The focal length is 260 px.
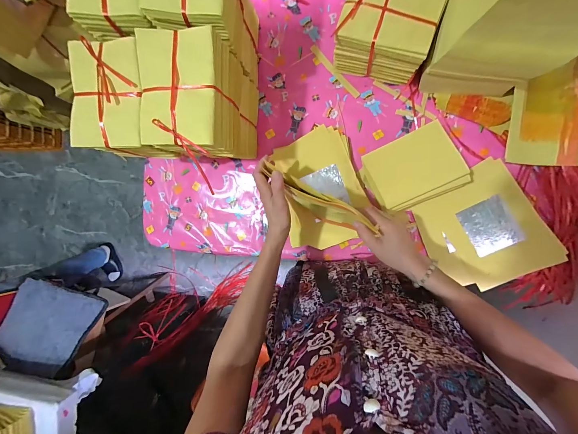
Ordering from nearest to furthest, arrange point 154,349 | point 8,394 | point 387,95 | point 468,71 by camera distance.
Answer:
1. point 468,71
2. point 387,95
3. point 8,394
4. point 154,349

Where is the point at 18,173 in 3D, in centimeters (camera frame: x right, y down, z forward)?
(-163.4, -26.4, 157.7)

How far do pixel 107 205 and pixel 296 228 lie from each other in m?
1.411

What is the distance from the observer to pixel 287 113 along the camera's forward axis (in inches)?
24.22

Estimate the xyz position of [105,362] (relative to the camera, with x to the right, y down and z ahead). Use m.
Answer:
(-0.808, 0.638, 1.151)

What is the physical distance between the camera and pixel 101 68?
39.9 cm

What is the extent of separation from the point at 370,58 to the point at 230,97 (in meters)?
0.281

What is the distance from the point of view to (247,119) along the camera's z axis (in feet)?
1.833

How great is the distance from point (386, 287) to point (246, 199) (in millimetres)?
377

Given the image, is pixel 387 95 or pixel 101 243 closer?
pixel 387 95

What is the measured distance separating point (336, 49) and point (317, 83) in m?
0.105

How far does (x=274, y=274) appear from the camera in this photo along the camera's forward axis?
1.472ft

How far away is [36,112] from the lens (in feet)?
3.748

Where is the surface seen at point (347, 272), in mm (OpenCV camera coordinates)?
(104, 98, 462)

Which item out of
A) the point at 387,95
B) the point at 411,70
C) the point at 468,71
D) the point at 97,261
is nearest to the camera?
the point at 468,71

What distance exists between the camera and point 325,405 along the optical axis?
0.206 m

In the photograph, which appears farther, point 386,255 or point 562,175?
point 562,175

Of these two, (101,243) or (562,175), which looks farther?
(101,243)

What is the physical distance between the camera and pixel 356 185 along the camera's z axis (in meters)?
0.569

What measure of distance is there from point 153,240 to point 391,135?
63.7 cm

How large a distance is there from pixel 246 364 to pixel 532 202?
24.65 inches

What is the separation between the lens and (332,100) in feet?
1.961

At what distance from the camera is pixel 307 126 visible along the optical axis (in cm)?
60.7
